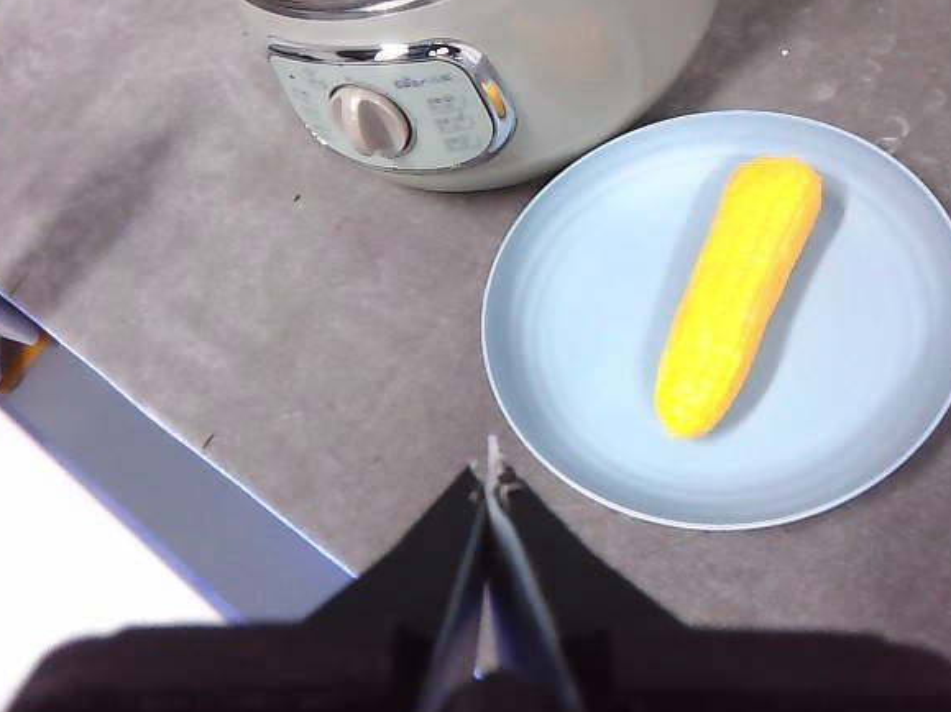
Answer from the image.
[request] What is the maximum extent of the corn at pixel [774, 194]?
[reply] about 130 mm
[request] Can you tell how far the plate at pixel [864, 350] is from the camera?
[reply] about 308 mm
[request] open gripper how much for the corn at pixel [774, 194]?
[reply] about 35 mm
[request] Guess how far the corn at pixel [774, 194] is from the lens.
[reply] about 313 mm
